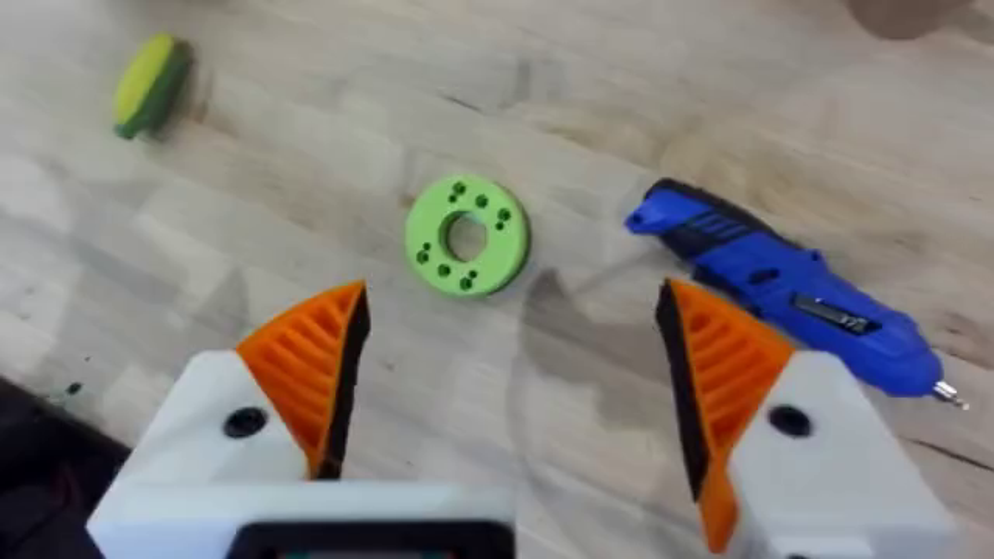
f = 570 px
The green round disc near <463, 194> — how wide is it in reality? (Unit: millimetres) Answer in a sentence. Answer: The breadth of the green round disc near <463, 194> is about 90 mm.
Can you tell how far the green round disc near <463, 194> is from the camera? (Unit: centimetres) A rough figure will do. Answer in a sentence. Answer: The estimated depth of the green round disc near <463, 194> from the camera is 41 cm.
